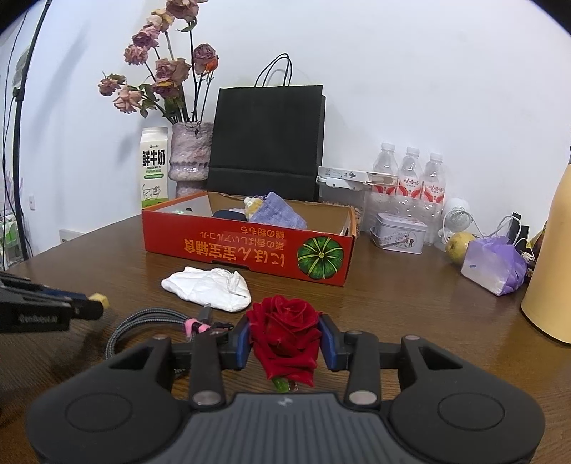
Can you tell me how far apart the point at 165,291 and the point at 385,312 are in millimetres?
262

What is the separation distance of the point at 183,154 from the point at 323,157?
0.342 m

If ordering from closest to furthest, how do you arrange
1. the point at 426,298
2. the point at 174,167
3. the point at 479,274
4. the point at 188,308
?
the point at 188,308 < the point at 426,298 < the point at 479,274 < the point at 174,167

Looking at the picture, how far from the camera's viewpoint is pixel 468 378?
0.054 m

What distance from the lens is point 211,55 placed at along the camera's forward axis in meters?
0.425

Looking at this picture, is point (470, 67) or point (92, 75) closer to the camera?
point (470, 67)

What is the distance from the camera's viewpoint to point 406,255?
0.494m

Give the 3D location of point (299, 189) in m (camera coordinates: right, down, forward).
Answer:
(0.028, -0.142, 0.545)

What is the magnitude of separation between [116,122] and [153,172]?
0.420m

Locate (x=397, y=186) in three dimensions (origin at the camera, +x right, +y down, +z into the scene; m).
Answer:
(0.252, -0.160, 0.555)

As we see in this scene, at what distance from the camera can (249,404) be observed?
0.053m

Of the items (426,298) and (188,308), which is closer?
(188,308)

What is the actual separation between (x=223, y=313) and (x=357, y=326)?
139 millimetres

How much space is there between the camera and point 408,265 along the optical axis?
0.445 metres

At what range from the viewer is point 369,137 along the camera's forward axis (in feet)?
1.897

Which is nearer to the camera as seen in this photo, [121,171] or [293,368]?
[293,368]

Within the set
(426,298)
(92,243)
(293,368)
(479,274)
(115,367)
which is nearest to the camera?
(115,367)

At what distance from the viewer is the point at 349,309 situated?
295 millimetres

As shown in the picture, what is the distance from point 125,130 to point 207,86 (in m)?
0.351

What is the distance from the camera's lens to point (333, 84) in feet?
1.809

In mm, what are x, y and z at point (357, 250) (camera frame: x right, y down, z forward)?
(134, -12, 491)

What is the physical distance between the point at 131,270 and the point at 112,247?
0.127m

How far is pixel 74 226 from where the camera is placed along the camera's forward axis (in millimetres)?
923
